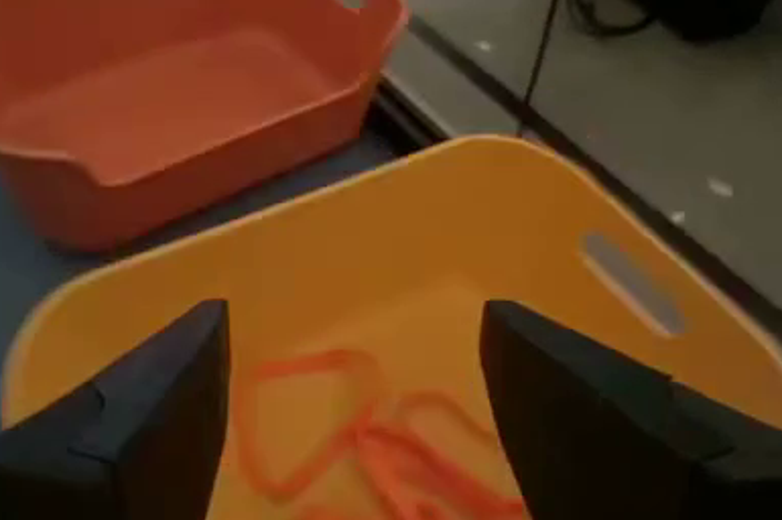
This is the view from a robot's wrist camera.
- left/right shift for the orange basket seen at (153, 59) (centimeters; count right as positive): -10
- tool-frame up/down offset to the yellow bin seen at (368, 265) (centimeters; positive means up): -5
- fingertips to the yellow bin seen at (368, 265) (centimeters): 15
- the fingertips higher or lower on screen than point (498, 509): higher
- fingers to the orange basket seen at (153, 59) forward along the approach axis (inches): 12
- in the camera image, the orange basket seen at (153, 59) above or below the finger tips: above
